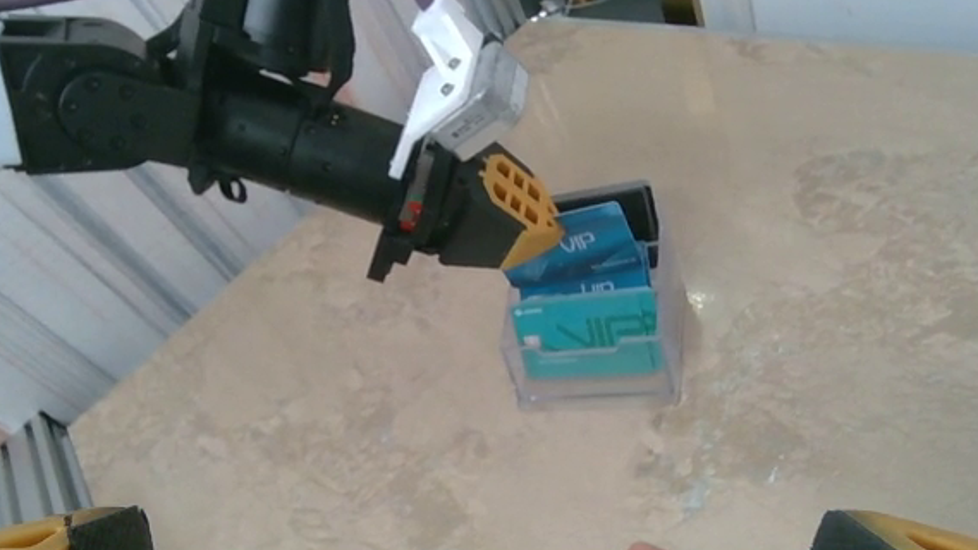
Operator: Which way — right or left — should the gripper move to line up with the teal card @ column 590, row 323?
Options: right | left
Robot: right
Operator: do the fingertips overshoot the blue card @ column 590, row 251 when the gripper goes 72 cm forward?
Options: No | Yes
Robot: Yes
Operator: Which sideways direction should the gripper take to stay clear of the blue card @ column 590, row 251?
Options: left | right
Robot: left
